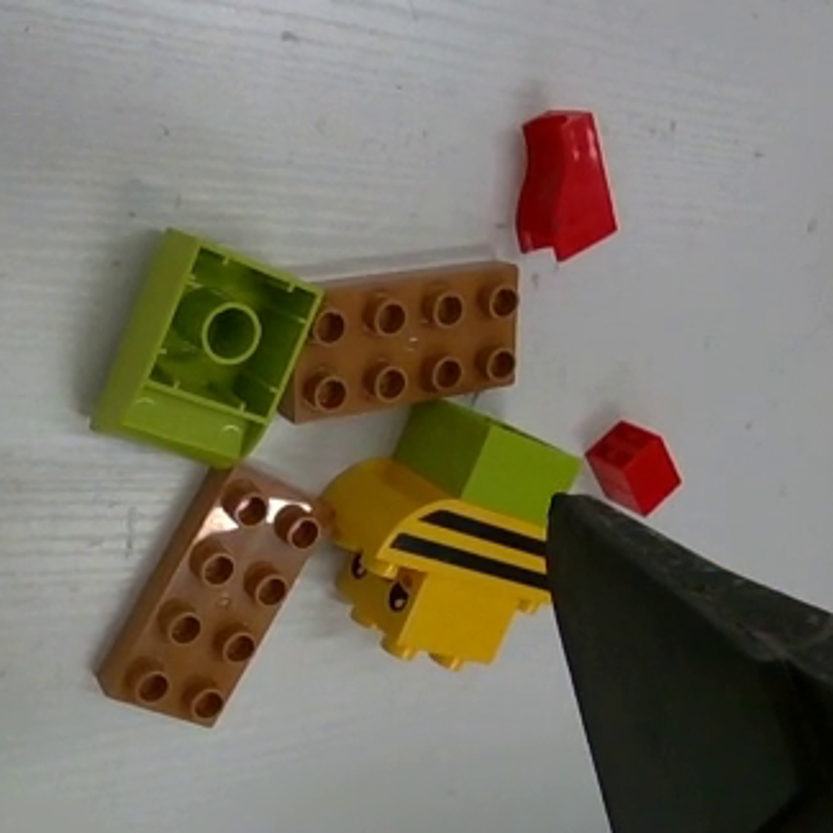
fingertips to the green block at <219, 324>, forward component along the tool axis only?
7 centimeters
